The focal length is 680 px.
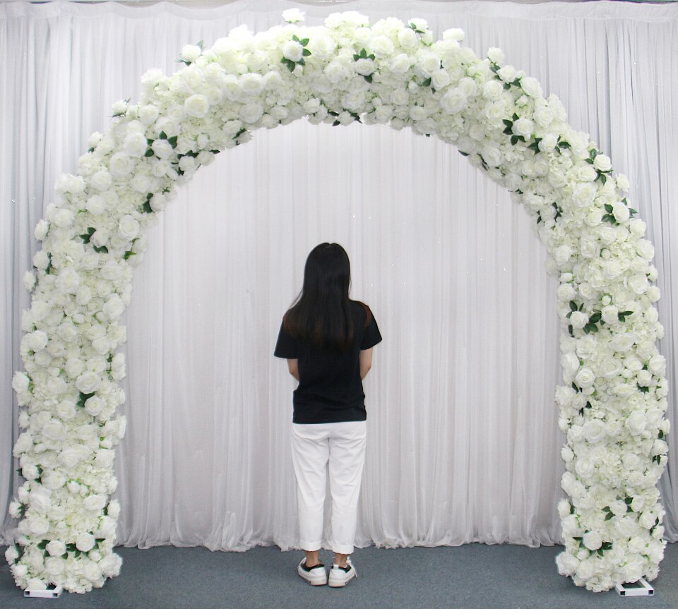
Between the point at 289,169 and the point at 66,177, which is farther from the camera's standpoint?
the point at 289,169

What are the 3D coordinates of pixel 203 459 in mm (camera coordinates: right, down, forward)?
(-721, 809, 3598)

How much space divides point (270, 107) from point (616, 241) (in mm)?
1592

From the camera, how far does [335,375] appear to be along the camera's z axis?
2975 millimetres

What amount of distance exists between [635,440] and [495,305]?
39.7 inches

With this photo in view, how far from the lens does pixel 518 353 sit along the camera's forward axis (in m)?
3.62

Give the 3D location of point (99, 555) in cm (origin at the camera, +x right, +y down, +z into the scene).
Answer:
(-105, 108, 295)

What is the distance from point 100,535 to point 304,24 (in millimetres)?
2670

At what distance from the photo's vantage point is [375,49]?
2713 mm

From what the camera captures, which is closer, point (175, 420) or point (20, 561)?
point (20, 561)

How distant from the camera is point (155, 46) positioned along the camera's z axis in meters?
3.48

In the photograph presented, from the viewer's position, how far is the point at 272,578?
314cm

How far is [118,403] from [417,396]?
1522 mm

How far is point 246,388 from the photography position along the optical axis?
3547mm

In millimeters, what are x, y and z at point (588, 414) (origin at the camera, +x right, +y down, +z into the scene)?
(1094, 467, 2959)

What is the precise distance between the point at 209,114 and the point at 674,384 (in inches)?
106

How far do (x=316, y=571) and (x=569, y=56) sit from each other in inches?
113

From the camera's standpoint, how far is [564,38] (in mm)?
3533

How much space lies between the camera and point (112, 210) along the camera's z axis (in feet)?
9.55

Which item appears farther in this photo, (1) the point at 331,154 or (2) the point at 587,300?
(1) the point at 331,154

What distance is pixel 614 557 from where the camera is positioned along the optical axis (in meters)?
2.92
